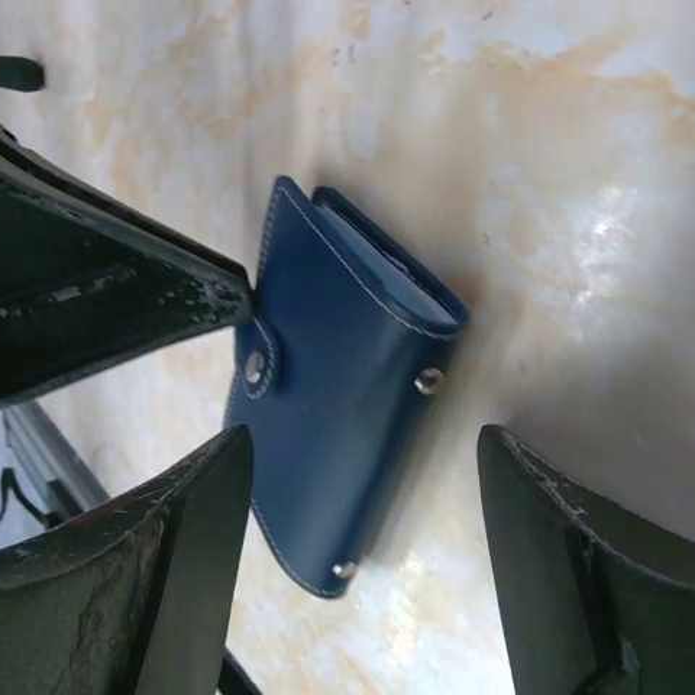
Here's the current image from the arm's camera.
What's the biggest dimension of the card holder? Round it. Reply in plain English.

around 11 cm

